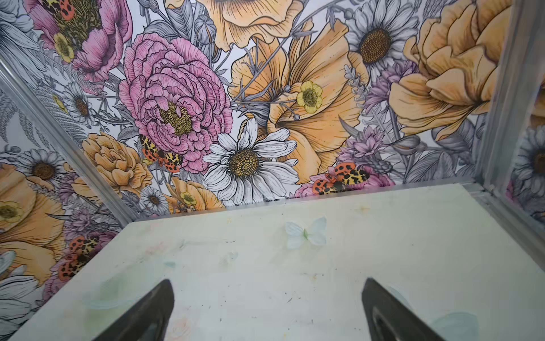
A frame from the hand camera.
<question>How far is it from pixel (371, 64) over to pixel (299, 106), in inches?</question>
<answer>6.5</answer>
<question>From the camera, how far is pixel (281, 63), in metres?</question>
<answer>0.429</answer>
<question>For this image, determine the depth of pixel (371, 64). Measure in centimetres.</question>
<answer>39.4</answer>
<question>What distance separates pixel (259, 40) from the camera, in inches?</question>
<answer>16.3</answer>
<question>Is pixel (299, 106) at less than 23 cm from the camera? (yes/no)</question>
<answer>No.</answer>
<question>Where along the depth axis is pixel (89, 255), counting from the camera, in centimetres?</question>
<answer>72.7</answer>
